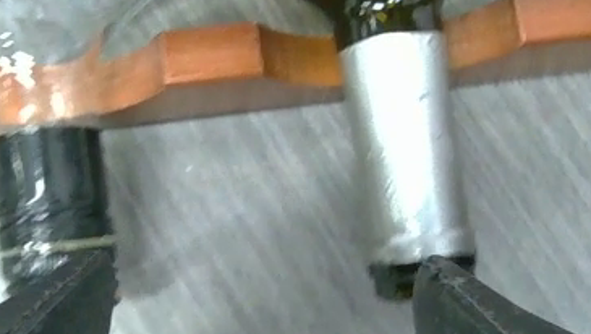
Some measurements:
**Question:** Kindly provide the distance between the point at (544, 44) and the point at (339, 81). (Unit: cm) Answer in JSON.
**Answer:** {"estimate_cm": 5.7}

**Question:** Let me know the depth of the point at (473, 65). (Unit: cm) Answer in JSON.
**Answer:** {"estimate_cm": 20.4}

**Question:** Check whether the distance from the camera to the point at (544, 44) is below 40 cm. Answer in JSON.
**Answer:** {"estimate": true}

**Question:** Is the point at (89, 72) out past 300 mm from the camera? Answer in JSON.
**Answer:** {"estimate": false}

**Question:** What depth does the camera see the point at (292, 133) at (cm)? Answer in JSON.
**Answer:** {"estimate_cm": 22.2}

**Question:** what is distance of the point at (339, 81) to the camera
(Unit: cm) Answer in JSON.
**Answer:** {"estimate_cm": 20.5}

